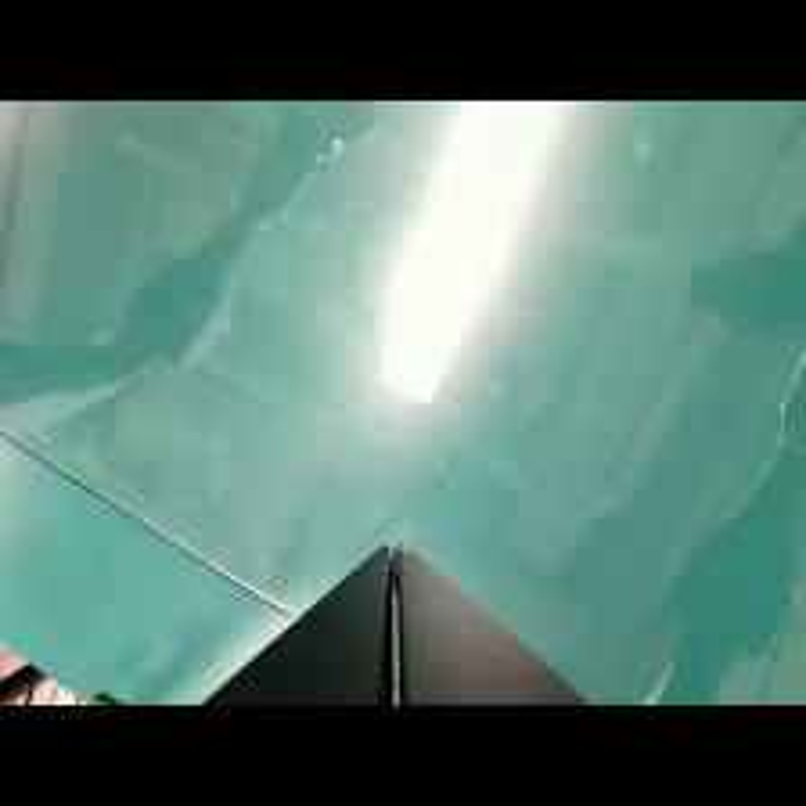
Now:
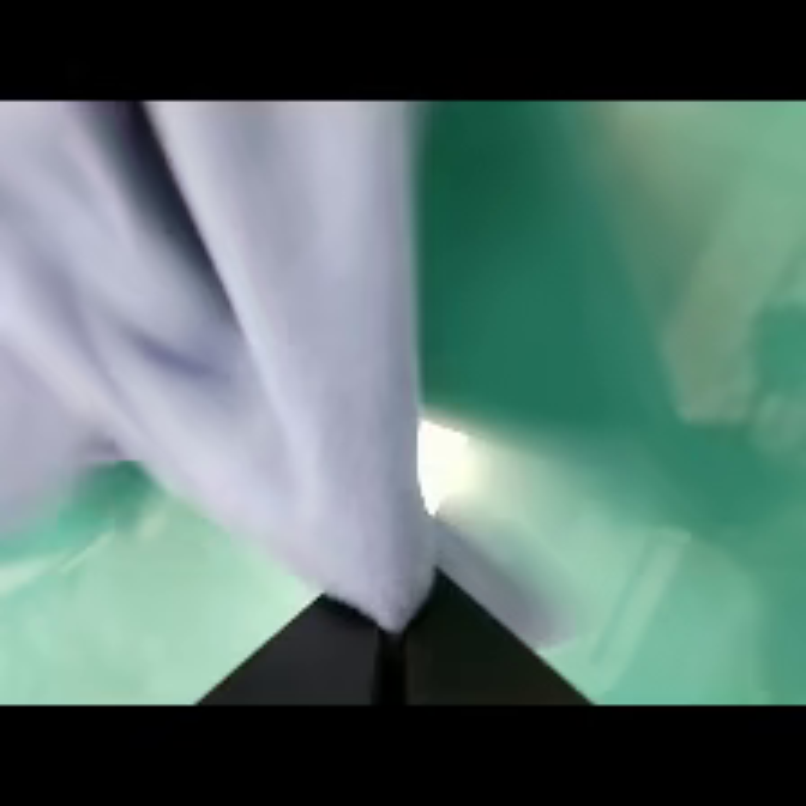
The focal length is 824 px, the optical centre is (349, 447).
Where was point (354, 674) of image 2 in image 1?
on the gripper
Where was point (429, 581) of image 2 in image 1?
on the gripper
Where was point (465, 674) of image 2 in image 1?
on the gripper
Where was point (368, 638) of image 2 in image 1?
on the gripper
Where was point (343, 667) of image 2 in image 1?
on the gripper
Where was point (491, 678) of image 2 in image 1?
on the gripper
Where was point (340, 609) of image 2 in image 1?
on the gripper
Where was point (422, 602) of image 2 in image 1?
on the gripper
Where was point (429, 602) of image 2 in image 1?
on the gripper
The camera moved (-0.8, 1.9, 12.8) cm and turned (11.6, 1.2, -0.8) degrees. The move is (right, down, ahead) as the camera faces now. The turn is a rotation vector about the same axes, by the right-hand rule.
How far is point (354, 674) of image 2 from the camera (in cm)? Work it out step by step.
In image 1: it moves with the camera, so can't triangulate
Estimated depth: about 11.2 cm
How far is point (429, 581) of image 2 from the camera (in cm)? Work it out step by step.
In image 1: it moves with the camera, so can't triangulate
Estimated depth: about 14.8 cm
